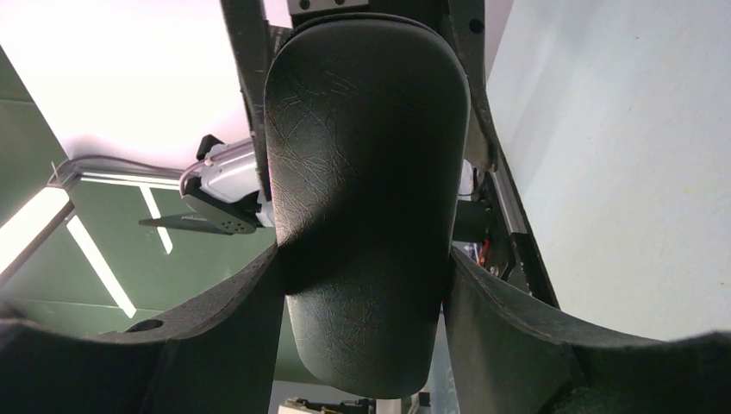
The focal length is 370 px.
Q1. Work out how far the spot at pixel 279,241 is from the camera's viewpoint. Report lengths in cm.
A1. ~12.6 centimetres

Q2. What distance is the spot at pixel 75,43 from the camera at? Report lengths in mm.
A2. ~711 millimetres

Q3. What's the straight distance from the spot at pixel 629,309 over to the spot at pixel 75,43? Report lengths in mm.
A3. ~961 millimetres

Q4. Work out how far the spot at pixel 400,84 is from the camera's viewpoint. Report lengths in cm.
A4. ~9.7 centimetres

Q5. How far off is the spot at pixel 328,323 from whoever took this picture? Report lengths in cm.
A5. ~13.5 centimetres

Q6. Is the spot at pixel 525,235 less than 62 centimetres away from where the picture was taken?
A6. yes

